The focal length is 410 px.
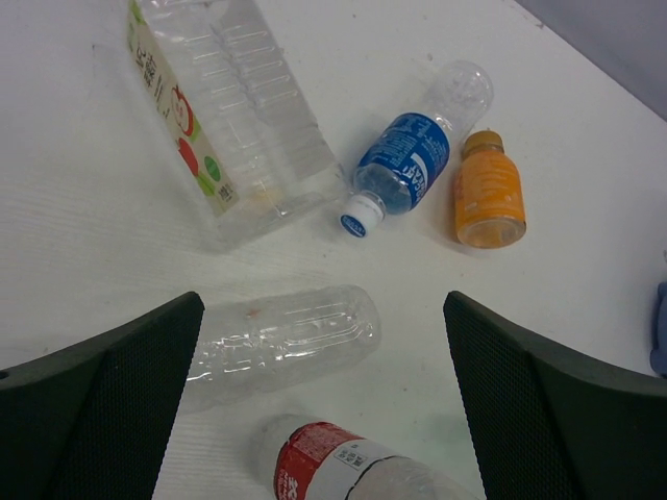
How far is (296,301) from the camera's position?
12.94 inches

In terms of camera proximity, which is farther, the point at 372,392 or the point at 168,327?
the point at 372,392

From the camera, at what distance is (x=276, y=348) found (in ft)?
1.036

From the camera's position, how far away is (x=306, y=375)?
0.325 m

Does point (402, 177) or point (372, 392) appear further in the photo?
point (372, 392)

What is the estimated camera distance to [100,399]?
0.284ft

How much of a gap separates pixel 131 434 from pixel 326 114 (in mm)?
318

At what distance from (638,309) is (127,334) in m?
0.702

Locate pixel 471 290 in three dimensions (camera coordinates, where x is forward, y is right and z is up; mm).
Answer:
(429, 139, -39)

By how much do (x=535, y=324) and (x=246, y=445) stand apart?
351 millimetres

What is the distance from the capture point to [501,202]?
36.6cm

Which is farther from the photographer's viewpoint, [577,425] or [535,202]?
[535,202]

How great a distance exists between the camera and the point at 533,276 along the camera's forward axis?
482mm

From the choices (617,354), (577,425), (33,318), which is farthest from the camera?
(617,354)

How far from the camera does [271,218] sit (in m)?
0.248

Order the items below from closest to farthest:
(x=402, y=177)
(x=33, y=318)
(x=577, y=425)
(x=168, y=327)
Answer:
(x=577, y=425)
(x=168, y=327)
(x=33, y=318)
(x=402, y=177)

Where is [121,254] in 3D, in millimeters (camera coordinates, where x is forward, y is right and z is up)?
(270, -146, -1)

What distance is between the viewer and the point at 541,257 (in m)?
0.495

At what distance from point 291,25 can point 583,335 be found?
1.635ft

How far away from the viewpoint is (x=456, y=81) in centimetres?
37.8

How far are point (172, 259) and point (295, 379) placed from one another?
0.429ft

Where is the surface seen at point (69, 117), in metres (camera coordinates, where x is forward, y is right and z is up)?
(0.264, -0.178, 0.090)

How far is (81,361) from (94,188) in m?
0.224
